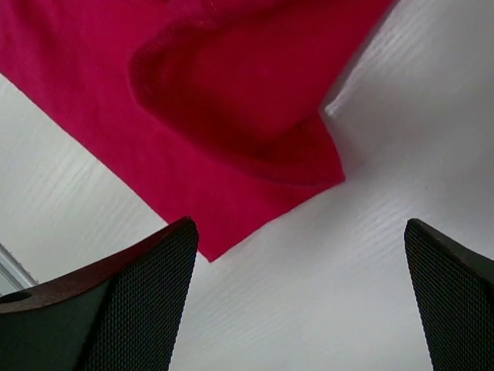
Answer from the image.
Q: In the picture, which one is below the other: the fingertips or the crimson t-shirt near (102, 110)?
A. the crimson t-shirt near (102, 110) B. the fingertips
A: B
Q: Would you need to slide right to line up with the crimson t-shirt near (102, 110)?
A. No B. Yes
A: A
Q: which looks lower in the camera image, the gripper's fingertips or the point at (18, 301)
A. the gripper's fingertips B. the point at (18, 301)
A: B
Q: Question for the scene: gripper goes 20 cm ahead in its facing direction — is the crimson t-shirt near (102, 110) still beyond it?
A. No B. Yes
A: A
